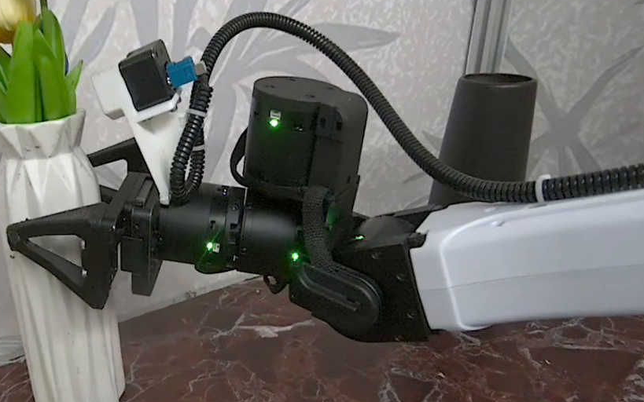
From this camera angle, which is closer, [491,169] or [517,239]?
[517,239]

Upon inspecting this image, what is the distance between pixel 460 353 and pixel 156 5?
1.461ft

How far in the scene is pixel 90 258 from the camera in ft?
1.022

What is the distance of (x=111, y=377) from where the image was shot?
41.1 centimetres

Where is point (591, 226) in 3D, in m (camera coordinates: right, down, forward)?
(0.116, 0.013, 0.284)

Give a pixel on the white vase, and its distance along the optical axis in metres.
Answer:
[77, 352], 0.378 metres

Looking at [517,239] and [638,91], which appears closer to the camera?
[517,239]

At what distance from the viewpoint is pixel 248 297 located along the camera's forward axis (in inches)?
24.28

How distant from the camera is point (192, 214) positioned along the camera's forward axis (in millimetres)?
350

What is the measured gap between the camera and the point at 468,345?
0.570 m

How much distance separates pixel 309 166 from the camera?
1.102 feet

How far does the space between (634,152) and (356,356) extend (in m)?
0.463

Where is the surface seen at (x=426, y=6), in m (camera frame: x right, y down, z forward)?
(0.125, -0.242, 0.807)

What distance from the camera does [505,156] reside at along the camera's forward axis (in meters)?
0.626

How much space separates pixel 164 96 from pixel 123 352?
0.939ft

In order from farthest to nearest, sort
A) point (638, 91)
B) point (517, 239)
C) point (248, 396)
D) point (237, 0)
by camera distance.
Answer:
point (638, 91) > point (237, 0) > point (248, 396) > point (517, 239)

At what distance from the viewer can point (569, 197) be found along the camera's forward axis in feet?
0.997

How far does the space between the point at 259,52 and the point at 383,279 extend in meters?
0.394
